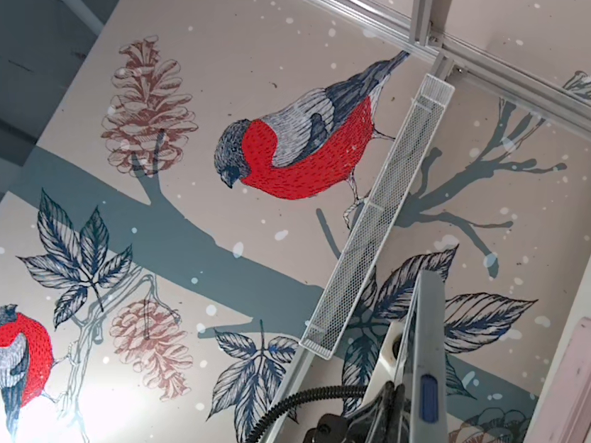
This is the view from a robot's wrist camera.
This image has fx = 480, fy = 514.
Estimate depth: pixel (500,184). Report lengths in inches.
That's 31.8 in.
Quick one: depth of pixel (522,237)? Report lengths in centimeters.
The camera is 78.3 cm from pixel (522,237).
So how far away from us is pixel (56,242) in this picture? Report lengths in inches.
Roughly 36.4 in.
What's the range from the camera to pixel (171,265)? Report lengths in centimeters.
Looks like 88.5 cm.
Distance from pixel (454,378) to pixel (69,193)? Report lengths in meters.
Just about 0.725 m.
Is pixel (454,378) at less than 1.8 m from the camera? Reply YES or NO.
YES.
